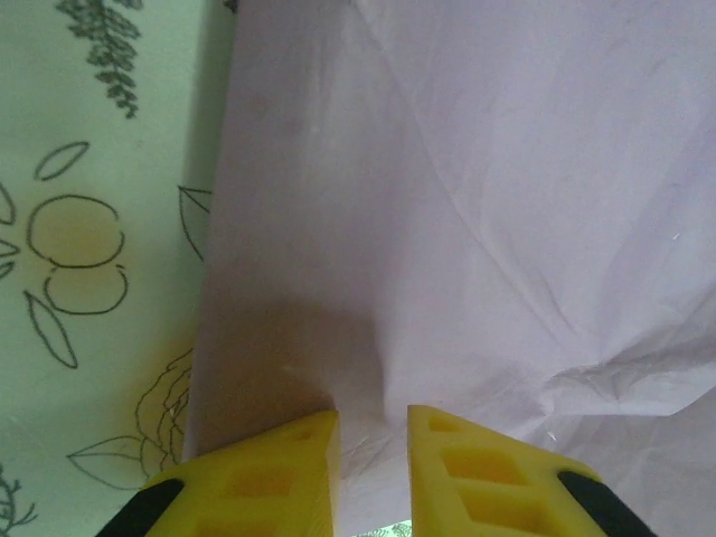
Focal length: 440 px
Query: Depth estimate for point (82, 422), please. Use centimetres.
Result: around 6.7 centimetres
Query: If I'm looking through this camera, how far away is point (342, 250)? Use centimetres.
Result: around 7.9 centimetres
Query: What is the distance between point (464, 50) and point (342, 250), measured point to point? Use centimetres.
Result: around 4.1 centimetres
Query: Which is closest to the camera between point (556, 384) and point (413, 129)?
Result: point (413, 129)
Query: Give me the range from the camera to point (96, 307). Use centimetres.
Result: around 6.1 centimetres
Query: How far away from the viewer does point (151, 398) sit? Use centimetres.
Result: around 7.2 centimetres
Query: depth from camera for point (464, 50)
Use centimetres.
Result: around 7.7 centimetres
